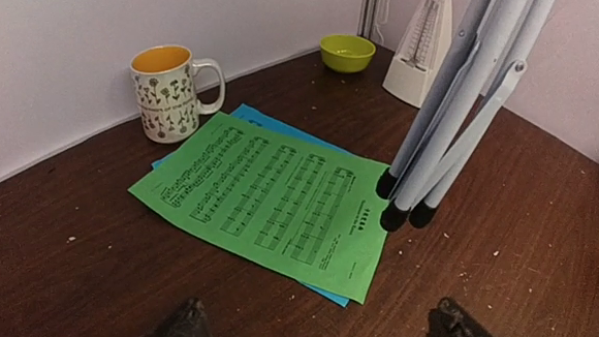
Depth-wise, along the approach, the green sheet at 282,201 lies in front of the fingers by 11 in.
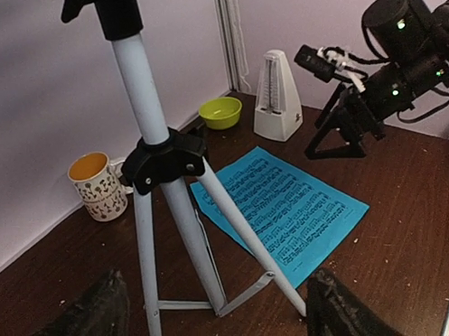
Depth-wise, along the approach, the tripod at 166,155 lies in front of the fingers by 5 in.
